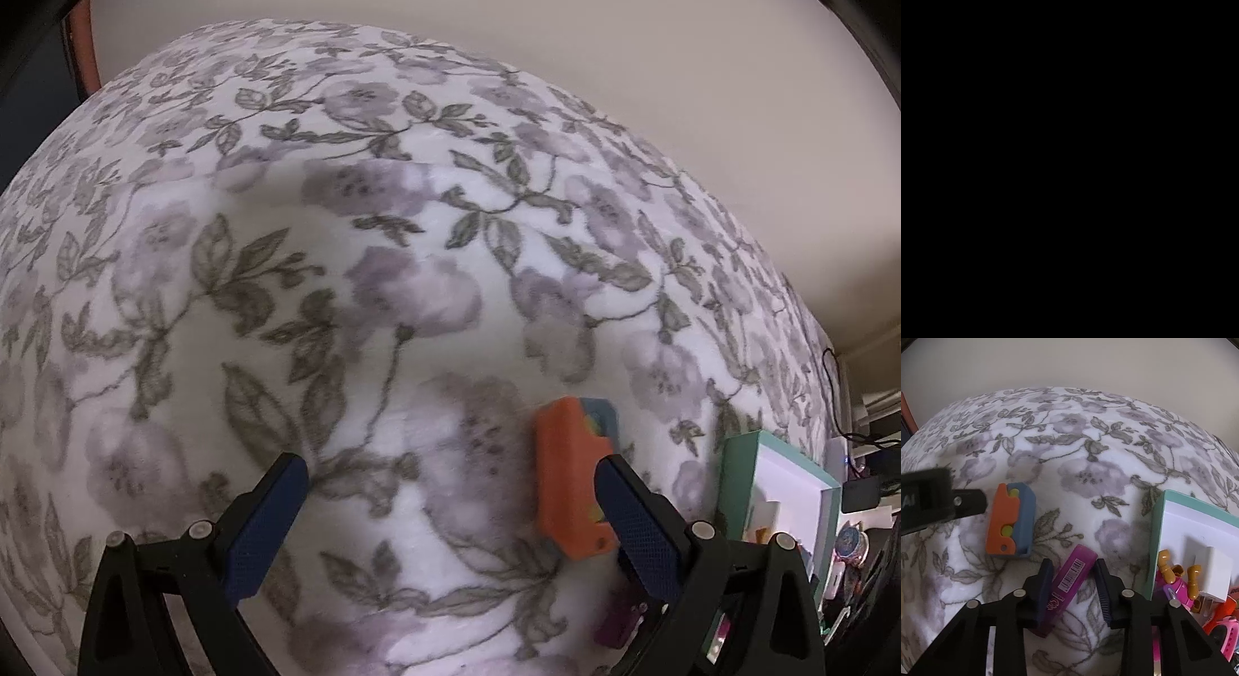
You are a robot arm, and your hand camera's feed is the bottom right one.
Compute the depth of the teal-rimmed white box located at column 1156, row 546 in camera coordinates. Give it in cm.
Estimated at 10.3 centimeters.
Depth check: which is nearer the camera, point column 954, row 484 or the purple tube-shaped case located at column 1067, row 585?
The purple tube-shaped case located at column 1067, row 585 is closer.
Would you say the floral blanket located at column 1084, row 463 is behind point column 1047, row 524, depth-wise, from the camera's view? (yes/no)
Yes.
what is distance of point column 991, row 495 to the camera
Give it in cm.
The depth is 16.5 centimeters.
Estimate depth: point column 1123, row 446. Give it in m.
Its depth is about 0.196 meters.
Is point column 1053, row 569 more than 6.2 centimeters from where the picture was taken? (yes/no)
Yes.
